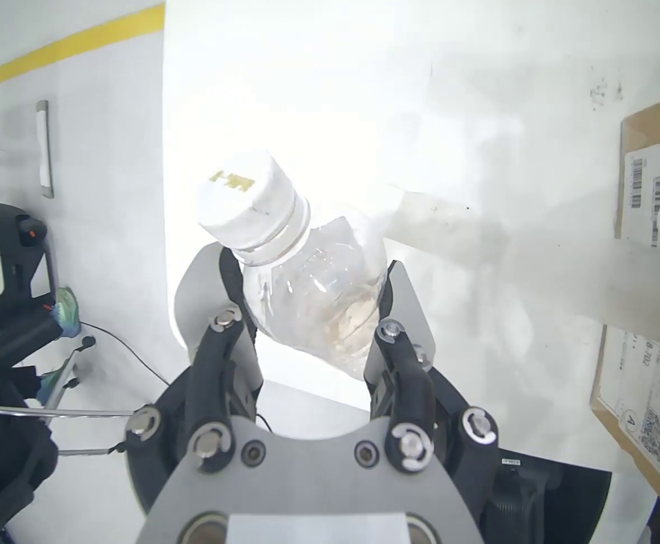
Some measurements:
Farther one, the surface at [289, 158] or the surface at [124, 310]?
=> The surface at [124, 310].
What's the depth of the surface at [508, 297] in this frame in mm? Roughly is fine.
=> 228 mm.
Which one's further back, the surface at [72, 260] or the surface at [342, 395]?
=> The surface at [72, 260].
Compute the depth of the surface at [504, 143] in camera coordinates. I need it in mm. Roughly is fine.
=> 205 mm.
How much distance separates the camera from the surface at [588, 370] in mm? Roughly is fine.
=> 222 mm.
